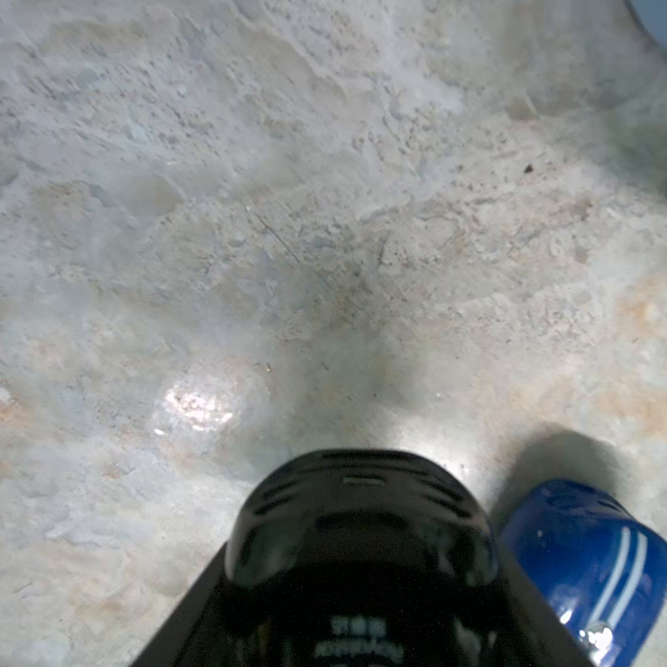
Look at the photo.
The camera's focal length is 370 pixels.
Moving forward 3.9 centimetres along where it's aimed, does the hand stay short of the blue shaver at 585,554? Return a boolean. false
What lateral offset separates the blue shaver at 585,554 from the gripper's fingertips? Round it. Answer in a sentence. The left/right displacement of the blue shaver at 585,554 relative to the tool tip is 7 centimetres to the right.
